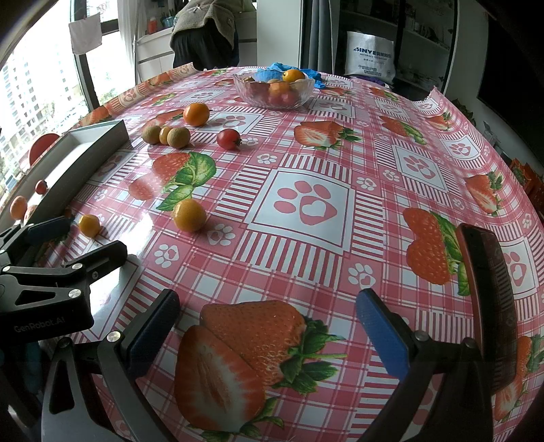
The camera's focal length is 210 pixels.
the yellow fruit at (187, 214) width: 2.1 cm.
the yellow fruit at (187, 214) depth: 12.6 cm.
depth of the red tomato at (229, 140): 18.9 cm.
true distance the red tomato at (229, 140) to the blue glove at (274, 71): 22.6 cm.
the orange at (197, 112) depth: 22.3 cm.
